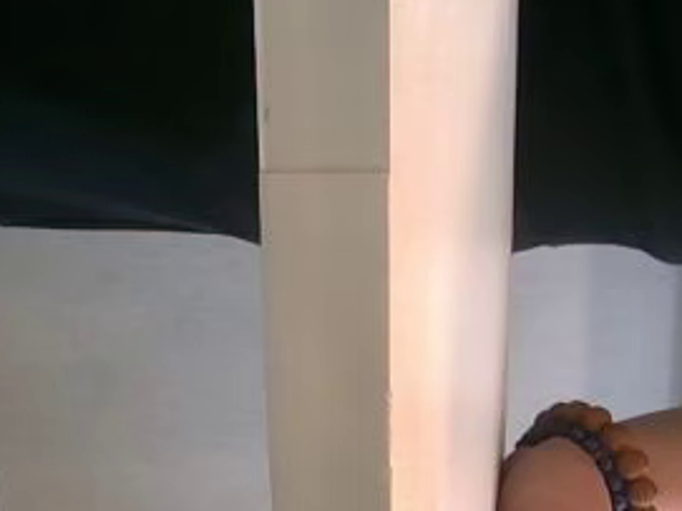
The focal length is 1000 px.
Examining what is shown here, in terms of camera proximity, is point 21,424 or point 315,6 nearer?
point 315,6

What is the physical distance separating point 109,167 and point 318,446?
0.497 m

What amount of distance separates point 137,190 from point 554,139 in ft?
0.809

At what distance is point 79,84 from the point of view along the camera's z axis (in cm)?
57.6

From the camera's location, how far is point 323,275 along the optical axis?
108 mm

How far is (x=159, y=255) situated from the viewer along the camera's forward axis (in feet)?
4.092

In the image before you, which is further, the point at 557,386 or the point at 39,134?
the point at 557,386

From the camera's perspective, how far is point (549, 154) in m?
0.483

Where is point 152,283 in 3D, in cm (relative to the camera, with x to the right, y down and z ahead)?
(-24.1, 3.6, 125.9)

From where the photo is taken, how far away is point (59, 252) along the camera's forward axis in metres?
1.273

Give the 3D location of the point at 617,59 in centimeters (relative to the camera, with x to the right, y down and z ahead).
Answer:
(12.2, -8.6, 45.3)

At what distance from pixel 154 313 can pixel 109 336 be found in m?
0.074

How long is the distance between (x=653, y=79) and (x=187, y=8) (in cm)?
25.3

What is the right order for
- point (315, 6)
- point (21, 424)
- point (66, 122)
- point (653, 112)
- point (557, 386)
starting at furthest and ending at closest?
point (21, 424), point (557, 386), point (66, 122), point (653, 112), point (315, 6)

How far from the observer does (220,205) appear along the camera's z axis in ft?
1.890

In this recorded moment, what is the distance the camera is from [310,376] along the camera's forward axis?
4.34 inches

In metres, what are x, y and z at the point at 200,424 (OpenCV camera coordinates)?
(-0.187, 0.223, 1.295)

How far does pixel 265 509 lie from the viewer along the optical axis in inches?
51.47

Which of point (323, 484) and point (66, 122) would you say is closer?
point (323, 484)

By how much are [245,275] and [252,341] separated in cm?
8.5

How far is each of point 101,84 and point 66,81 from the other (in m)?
0.024

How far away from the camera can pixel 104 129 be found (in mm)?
574

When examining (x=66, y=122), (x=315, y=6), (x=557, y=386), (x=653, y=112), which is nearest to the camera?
(x=315, y=6)
